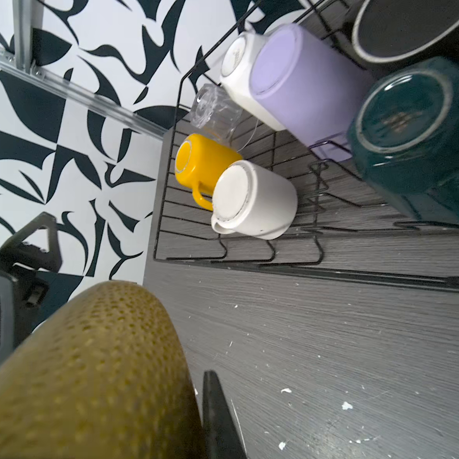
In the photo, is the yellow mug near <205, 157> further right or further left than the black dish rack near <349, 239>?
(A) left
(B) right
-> A
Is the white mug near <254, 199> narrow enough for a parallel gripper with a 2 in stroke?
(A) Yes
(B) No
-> B
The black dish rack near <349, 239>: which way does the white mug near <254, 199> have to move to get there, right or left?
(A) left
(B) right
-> B
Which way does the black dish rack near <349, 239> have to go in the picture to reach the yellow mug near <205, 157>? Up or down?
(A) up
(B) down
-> A
